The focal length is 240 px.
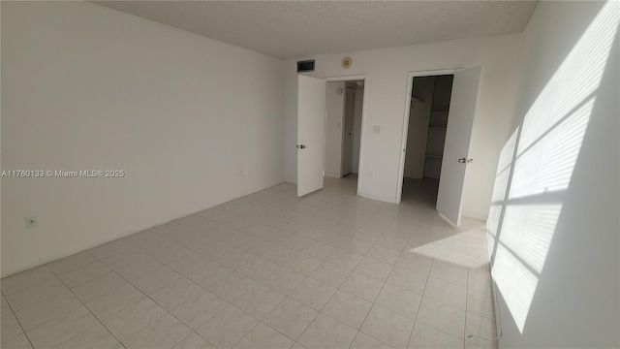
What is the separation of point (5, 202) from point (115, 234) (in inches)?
36.1

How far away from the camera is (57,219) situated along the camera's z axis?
239 centimetres

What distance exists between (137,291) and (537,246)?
2689 mm

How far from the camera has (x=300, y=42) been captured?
3600 millimetres

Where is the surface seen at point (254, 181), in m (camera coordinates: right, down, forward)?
(-1.05, 0.14, 4.60)

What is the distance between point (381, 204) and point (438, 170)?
2.63m

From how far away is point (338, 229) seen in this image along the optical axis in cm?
315

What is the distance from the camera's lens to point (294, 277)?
2.18 metres

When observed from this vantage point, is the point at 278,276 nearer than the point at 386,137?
Yes

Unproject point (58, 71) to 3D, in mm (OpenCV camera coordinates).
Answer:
(-2324, -954, 2258)

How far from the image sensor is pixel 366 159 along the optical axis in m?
4.26

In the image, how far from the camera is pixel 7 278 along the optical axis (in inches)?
83.1

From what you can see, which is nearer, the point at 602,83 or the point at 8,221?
the point at 602,83

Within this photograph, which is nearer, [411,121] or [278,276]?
[278,276]

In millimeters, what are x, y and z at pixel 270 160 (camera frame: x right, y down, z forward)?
(-787, -282, 4902)

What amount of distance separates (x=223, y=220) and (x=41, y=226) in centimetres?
172

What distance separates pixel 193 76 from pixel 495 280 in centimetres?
403

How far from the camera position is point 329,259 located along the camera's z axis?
2.47 m

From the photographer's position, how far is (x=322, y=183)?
4898mm

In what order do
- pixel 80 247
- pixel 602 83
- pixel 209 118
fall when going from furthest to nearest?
pixel 209 118
pixel 80 247
pixel 602 83

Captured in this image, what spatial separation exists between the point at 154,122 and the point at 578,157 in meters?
3.64

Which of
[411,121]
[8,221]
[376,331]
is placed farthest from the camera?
[411,121]

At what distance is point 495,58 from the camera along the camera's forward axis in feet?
10.3
